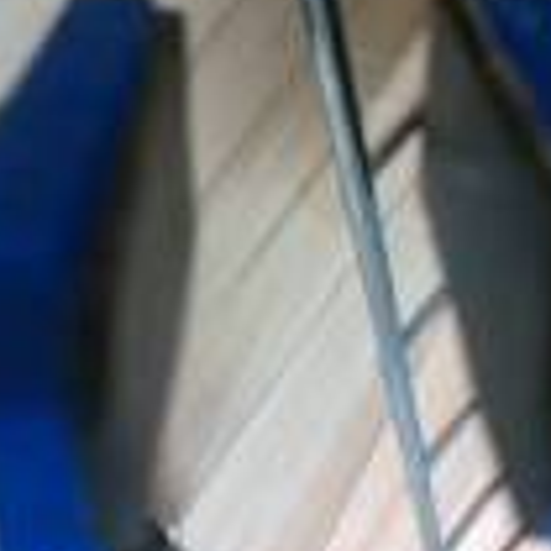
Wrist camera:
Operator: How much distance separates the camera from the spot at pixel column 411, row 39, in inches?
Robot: 8.1 inches or so.
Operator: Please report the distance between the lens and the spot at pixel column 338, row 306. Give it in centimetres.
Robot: Maybe 23.0 centimetres.
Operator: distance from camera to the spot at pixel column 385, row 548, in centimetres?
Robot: Looks like 32.4 centimetres.
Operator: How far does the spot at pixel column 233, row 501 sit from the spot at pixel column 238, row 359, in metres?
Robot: They're about 0.046 metres apart.
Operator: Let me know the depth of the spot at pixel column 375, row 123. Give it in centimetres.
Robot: Looks like 20.9 centimetres.
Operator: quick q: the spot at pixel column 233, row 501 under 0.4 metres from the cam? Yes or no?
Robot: yes
